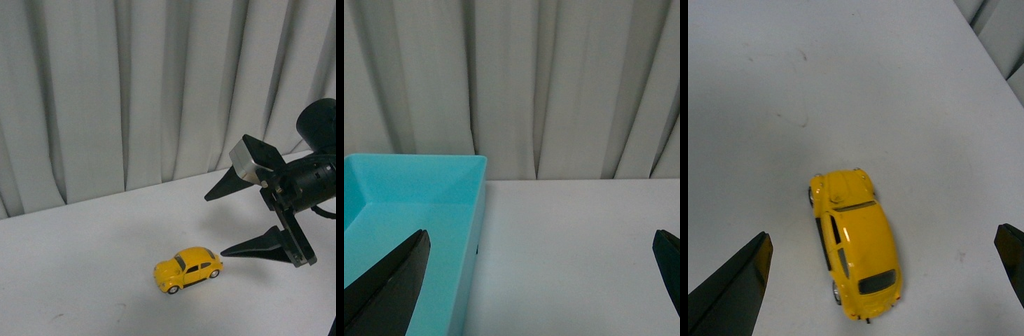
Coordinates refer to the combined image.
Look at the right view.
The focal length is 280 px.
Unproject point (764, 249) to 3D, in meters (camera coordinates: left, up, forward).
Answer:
(0.031, -0.027, 0.092)

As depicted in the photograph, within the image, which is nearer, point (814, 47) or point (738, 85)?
point (738, 85)

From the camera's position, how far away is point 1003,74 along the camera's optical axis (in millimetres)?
358

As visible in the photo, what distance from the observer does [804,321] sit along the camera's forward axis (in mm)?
183

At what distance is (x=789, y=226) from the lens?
208mm

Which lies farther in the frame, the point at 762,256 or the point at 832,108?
the point at 832,108

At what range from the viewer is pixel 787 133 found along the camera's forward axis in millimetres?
242

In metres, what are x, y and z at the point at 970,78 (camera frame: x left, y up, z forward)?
(-0.142, 0.111, 0.350)

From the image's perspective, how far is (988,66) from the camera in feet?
1.21

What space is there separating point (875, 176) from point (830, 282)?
0.315 feet

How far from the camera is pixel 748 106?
0.24 metres

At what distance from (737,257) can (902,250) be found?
16.4 centimetres

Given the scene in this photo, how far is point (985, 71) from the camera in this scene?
365 millimetres

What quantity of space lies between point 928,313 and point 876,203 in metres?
0.10

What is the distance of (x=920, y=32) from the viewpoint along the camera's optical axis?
1.196 feet

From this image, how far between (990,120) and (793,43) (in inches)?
9.34

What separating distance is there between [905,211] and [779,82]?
16.8 centimetres

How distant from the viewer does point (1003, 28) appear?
339mm

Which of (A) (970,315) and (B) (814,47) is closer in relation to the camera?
(A) (970,315)

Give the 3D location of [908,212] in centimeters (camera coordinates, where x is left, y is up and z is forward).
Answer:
(-4.5, -3.8, 24.1)

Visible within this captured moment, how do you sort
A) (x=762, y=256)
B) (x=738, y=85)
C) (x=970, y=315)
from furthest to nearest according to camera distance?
(x=738, y=85) > (x=970, y=315) > (x=762, y=256)

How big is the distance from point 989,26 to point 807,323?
0.39m

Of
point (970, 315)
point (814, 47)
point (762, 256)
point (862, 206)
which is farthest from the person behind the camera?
point (814, 47)
